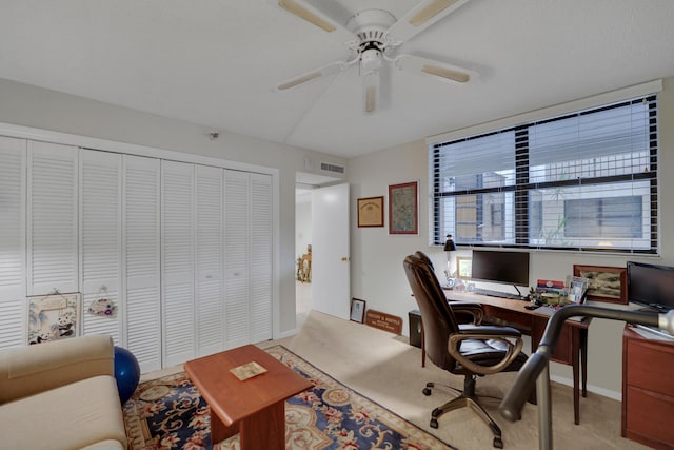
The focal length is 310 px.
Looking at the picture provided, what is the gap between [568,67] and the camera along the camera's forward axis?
218 cm

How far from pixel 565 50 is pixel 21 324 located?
4281 millimetres

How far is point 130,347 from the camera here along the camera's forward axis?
8.97 feet

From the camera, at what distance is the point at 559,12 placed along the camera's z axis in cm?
169

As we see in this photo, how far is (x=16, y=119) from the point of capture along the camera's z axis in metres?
2.29

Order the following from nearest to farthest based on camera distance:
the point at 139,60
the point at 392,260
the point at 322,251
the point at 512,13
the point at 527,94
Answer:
the point at 512,13, the point at 139,60, the point at 527,94, the point at 392,260, the point at 322,251

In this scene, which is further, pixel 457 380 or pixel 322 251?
pixel 322 251

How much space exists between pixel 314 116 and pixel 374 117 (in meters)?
0.61

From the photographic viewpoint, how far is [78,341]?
2021mm

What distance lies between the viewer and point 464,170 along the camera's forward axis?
343 cm

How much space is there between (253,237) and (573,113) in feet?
11.0

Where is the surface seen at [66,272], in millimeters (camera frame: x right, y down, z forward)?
(-2172, 381, 2457)

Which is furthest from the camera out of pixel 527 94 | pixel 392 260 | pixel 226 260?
pixel 392 260

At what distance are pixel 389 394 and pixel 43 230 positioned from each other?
3012 millimetres

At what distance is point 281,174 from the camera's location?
3.80 meters

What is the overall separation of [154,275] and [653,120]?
4.39m

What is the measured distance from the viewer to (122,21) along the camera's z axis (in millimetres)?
1800

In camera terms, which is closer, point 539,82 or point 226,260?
point 539,82

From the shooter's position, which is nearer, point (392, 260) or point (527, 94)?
point (527, 94)

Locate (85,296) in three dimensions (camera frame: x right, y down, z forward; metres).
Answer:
(-2.09, 0.59, 2.54)

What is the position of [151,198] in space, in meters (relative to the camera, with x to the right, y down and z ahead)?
(-1.75, -0.25, 2.87)

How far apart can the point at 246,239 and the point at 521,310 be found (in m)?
2.76

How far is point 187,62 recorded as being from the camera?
86.2 inches
